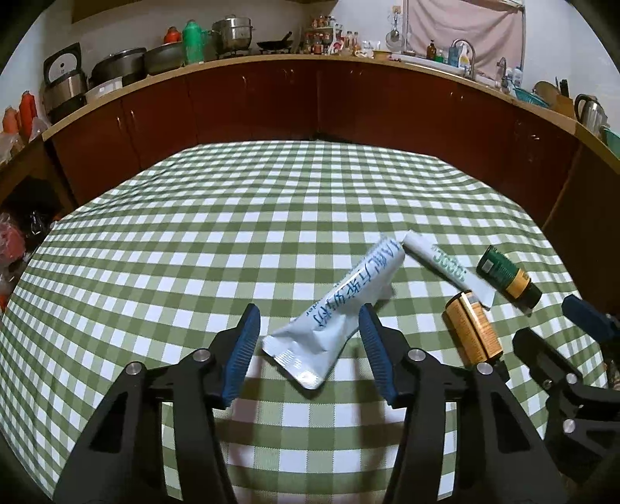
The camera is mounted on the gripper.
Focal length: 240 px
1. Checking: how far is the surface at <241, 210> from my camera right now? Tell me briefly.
Its depth is about 23.9 cm.
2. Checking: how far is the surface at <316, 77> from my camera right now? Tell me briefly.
Its depth is about 150.7 cm.
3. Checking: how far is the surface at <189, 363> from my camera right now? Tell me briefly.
Its depth is about 6.9 cm.
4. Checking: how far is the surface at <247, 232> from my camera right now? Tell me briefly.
Its depth is about 21.5 cm.
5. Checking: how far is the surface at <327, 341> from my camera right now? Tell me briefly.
Its depth is about 12.3 cm.
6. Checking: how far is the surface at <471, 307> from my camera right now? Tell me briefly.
Its depth is about 12.9 cm.
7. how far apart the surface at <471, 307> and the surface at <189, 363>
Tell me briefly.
They're about 16.0 cm apart.
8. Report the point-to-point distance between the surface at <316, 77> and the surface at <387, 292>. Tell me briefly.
Estimated: 192.5 cm.
